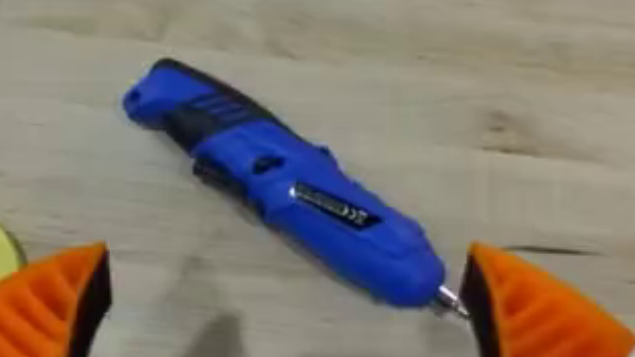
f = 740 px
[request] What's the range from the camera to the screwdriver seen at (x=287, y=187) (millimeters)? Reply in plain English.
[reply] The z-distance from the camera to the screwdriver seen at (x=287, y=187) is 405 mm.
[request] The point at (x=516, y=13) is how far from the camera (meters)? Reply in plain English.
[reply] The point at (x=516, y=13) sits 0.499 m from the camera.
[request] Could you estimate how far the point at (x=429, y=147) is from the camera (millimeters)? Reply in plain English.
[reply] The point at (x=429, y=147) sits 466 mm from the camera.
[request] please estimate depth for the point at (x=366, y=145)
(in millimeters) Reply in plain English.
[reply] The point at (x=366, y=145) lies at roughly 461 mm from the camera.
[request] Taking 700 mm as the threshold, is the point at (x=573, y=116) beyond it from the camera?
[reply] no
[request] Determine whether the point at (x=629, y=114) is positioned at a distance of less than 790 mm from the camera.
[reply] yes
